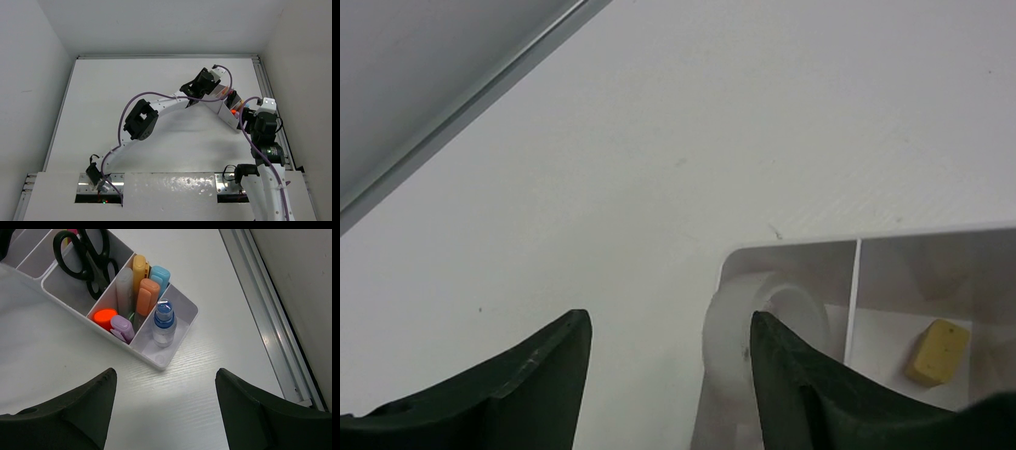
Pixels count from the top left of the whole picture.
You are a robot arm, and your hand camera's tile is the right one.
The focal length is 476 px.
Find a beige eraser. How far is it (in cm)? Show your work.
Position in the image: (936, 350)
Endpoints: (923, 385), (952, 322)
Apparent size = sqrt((952 - 923)**2 + (385 - 322)**2) = 69 px
Physical size ~ 2.7 cm
Distance from the camera = focal length * physical size / apparent size = 476 * 2.7 / 69 = 18.6 cm
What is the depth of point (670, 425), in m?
0.226
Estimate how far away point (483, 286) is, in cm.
28.3
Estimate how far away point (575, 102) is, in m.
0.304
